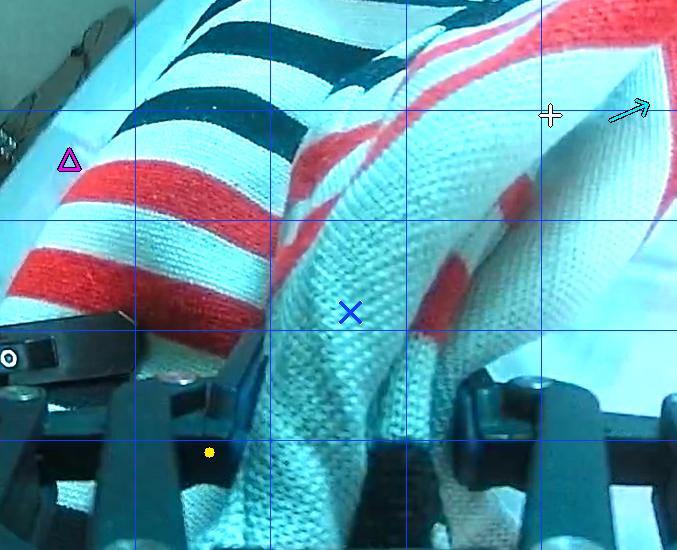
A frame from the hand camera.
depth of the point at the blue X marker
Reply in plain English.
I'd estimate 10.3 cm.
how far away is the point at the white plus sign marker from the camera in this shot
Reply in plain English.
Around 10.3 cm.
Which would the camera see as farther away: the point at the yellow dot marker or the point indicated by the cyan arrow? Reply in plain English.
It would be the point indicated by the cyan arrow.
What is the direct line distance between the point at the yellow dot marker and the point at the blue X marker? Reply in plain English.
Around 2.8 cm.
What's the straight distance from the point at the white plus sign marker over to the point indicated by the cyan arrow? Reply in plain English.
2.2 cm or so.
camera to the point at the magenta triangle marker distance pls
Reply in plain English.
Somewhere near 61.9 cm.
